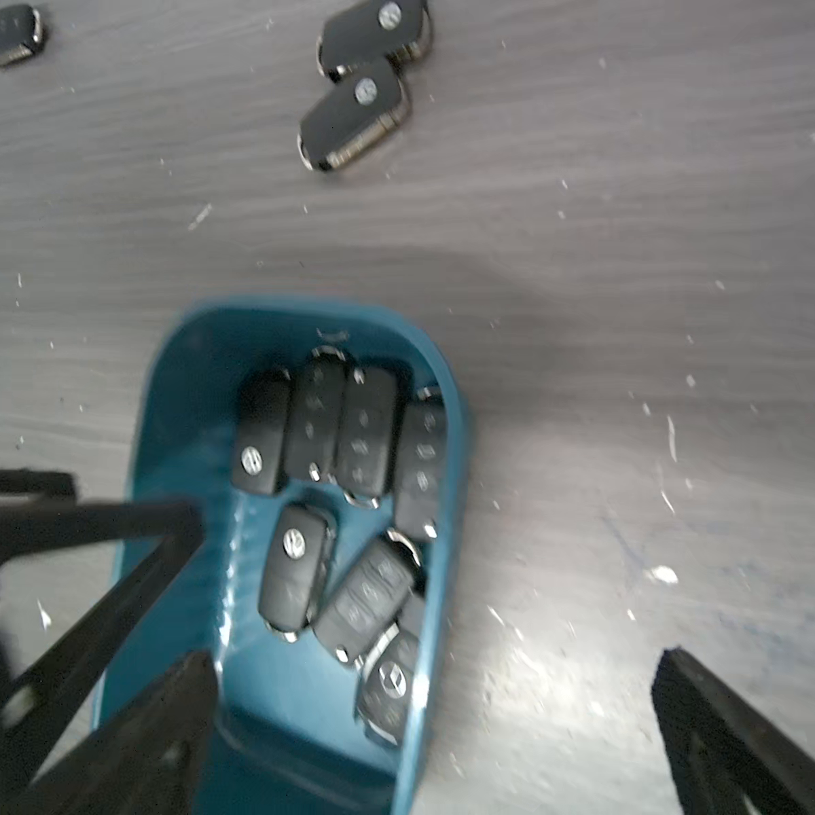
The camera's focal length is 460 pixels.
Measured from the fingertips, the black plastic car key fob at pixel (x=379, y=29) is 0.292 metres away.
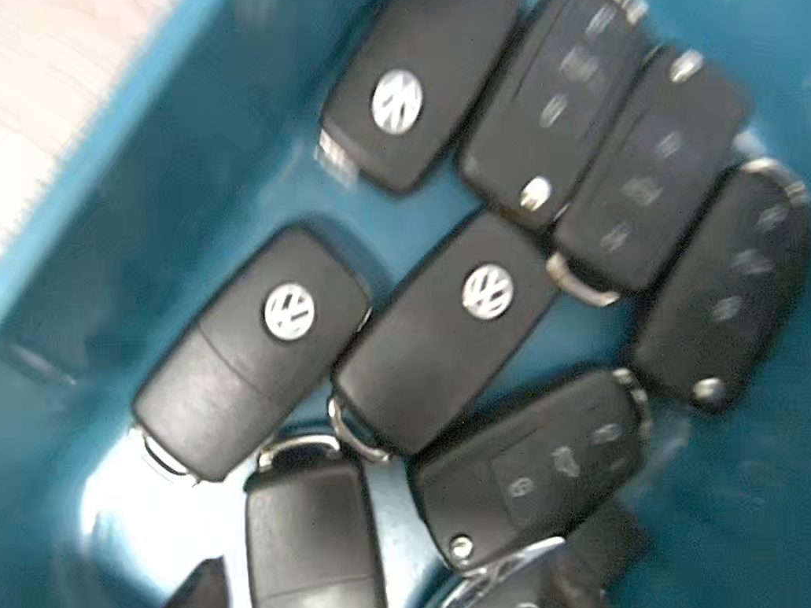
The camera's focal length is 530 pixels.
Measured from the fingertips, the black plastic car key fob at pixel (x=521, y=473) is 0.048 metres away.
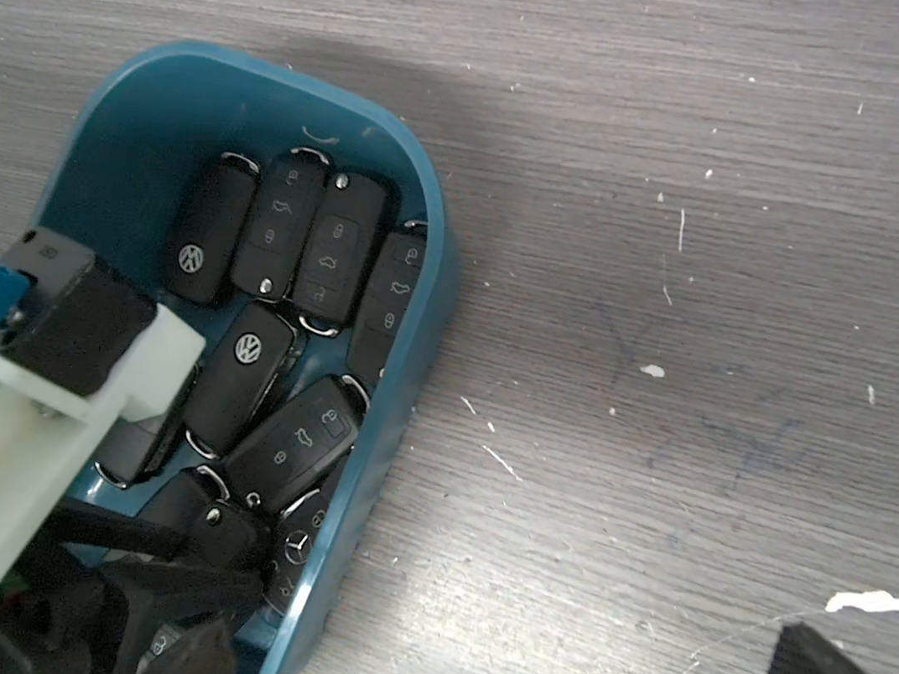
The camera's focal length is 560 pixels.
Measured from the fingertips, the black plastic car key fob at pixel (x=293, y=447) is 0.171 metres away.
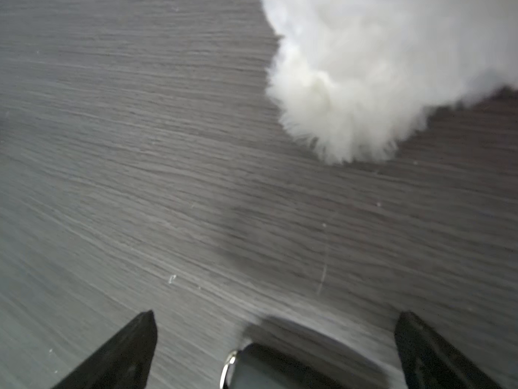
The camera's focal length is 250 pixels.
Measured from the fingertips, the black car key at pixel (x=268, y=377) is 0.028 metres away.
